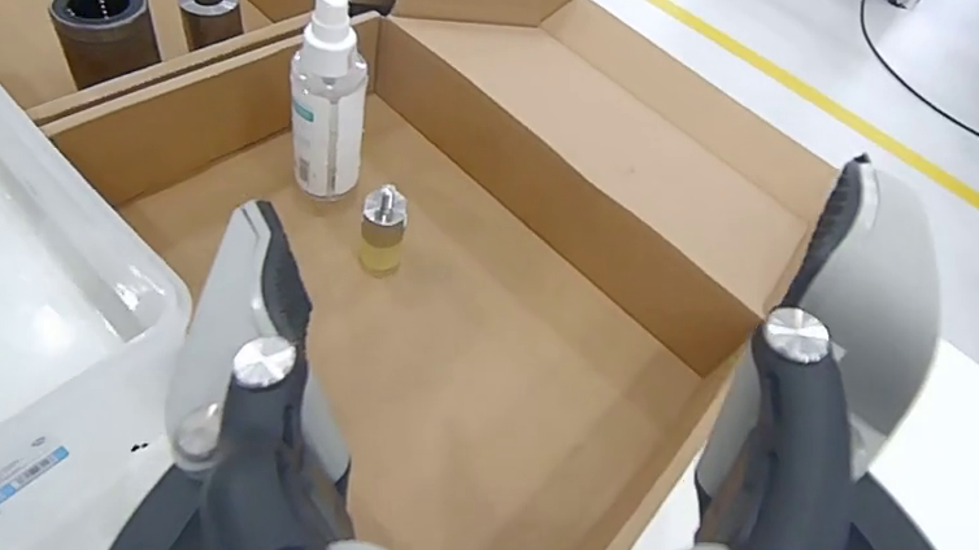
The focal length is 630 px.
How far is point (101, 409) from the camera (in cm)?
22.6
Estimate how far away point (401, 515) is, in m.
0.286
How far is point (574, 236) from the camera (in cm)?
40.6
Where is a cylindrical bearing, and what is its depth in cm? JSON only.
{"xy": [103, 22], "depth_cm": 35.1}
